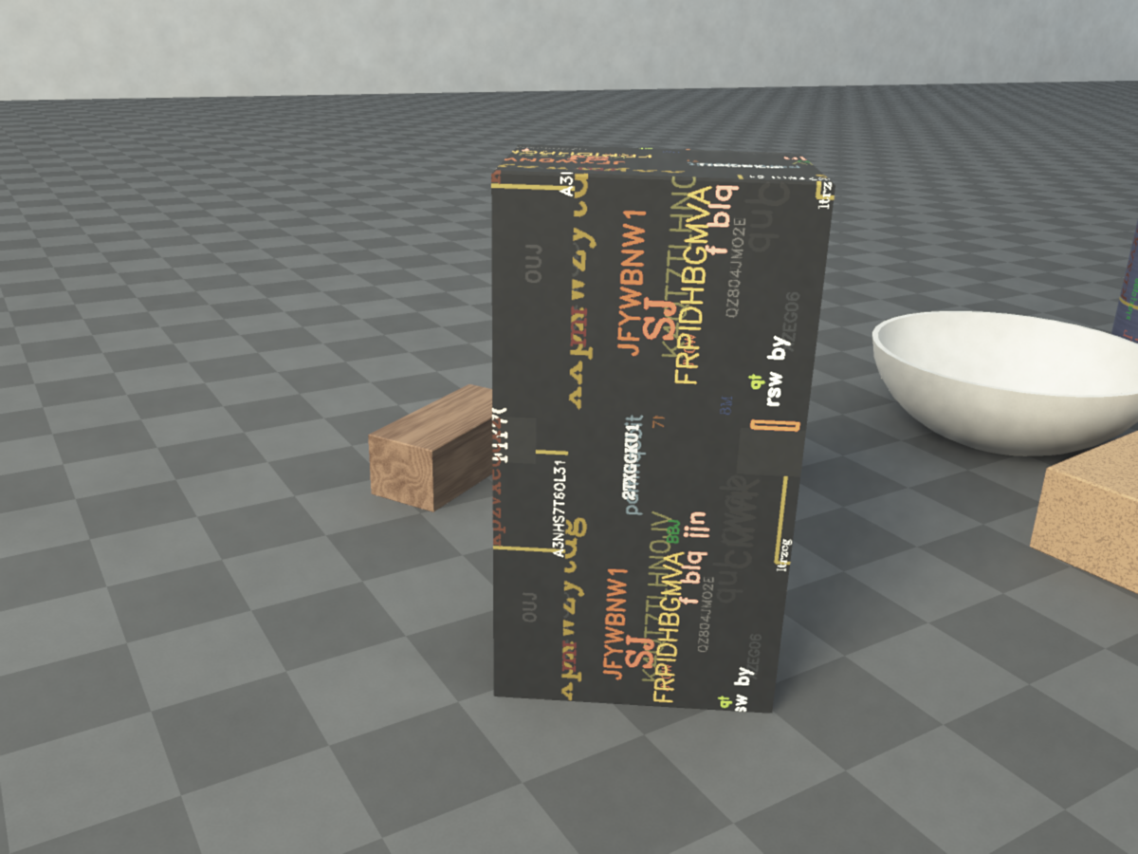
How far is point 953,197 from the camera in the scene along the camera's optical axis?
52.71 inches

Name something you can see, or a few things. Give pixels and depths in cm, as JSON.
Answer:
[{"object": "bowl", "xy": [1009, 365], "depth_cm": 61.8}, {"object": "block", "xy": [434, 451], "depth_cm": 45.6}]

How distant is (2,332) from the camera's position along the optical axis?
0.701 metres

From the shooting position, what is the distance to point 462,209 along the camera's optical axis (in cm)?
117.7

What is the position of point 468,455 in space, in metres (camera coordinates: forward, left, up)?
(0.482, 0.048, -0.014)

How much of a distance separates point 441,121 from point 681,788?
1941 mm

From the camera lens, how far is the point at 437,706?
33.7 centimetres

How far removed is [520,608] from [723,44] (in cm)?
320.6

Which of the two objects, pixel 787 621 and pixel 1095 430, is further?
pixel 1095 430

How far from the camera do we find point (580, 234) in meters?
0.282

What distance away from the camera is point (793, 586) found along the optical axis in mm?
413

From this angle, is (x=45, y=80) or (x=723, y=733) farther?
(x=45, y=80)

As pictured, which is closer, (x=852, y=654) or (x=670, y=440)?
(x=670, y=440)

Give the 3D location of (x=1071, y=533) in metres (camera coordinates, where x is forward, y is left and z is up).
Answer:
(0.431, -0.212, -0.045)

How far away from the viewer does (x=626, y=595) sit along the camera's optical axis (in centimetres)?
32.4

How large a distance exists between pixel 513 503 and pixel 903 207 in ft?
3.545

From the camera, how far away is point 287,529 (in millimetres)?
448

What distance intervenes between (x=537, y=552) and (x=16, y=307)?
606 millimetres
